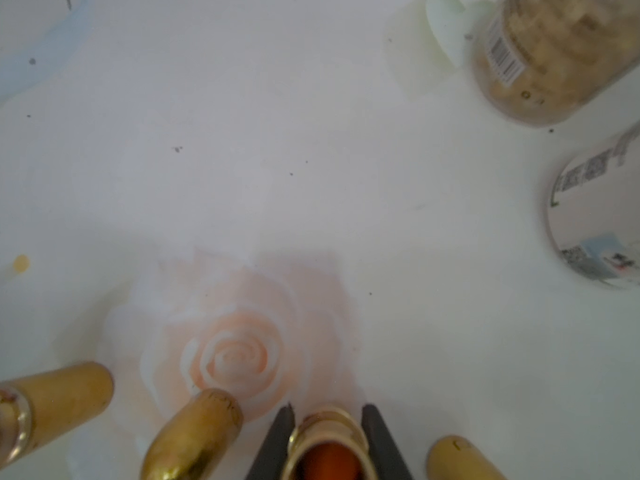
Give me the depth of the spot at (x=354, y=371).
11.2 centimetres
Is the spot at (x=182, y=146) more than 30 centimetres from where the picture was taken? (yes/no)
No
depth from camera for the spot at (x=323, y=322)
11.5 centimetres
